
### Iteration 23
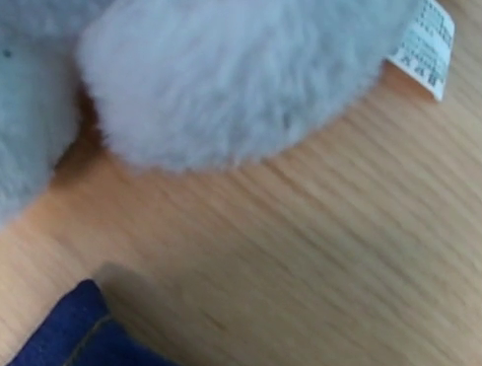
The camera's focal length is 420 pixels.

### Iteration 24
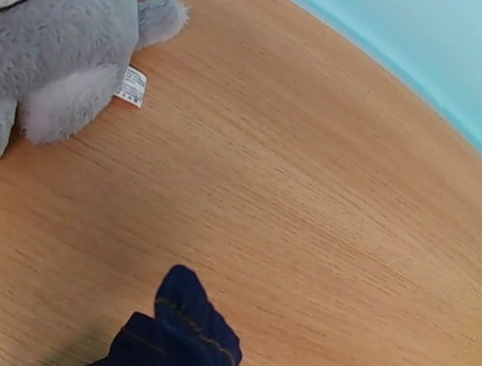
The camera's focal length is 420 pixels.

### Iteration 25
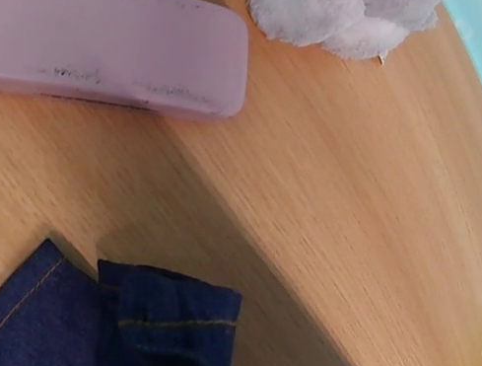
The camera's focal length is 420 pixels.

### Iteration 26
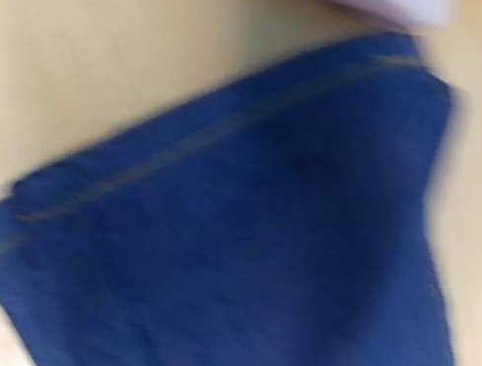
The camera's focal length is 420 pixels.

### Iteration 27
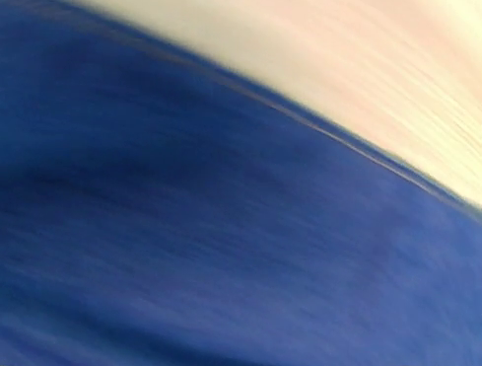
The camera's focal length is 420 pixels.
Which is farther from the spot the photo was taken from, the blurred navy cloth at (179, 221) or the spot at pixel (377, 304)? The spot at pixel (377, 304)
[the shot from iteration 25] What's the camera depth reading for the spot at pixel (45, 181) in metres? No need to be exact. 0.20 meters
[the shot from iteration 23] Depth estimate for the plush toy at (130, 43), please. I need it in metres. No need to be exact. 0.05 meters
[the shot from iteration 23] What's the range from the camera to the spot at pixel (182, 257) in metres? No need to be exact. 0.10 meters
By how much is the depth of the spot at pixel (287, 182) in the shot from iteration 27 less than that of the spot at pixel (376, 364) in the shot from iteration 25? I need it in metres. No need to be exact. 0.15 meters
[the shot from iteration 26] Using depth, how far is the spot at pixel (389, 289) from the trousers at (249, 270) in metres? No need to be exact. 0.07 meters
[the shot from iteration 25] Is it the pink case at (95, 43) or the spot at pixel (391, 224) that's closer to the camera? The pink case at (95, 43)
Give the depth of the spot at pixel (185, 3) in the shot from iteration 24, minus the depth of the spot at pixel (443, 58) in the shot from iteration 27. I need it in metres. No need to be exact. 0.12 meters
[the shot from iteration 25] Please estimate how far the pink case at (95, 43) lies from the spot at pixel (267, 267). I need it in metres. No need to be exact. 0.17 meters
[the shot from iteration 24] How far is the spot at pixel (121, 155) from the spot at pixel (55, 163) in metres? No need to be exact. 0.05 meters
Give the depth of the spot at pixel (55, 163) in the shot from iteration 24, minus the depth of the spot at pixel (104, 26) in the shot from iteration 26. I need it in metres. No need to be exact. 0.13 meters
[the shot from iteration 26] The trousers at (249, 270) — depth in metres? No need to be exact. 0.14 meters
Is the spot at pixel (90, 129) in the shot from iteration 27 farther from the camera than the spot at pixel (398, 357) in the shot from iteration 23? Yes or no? Yes
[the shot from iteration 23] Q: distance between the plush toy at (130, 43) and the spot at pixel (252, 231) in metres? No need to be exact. 0.06 meters
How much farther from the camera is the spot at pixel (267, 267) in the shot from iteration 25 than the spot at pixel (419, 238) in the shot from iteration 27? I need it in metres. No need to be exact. 0.06 meters
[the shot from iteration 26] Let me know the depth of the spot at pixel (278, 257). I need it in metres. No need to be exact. 0.14 meters
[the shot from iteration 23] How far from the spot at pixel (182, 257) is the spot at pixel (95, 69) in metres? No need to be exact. 0.05 meters
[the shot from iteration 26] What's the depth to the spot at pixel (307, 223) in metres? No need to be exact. 0.15 meters
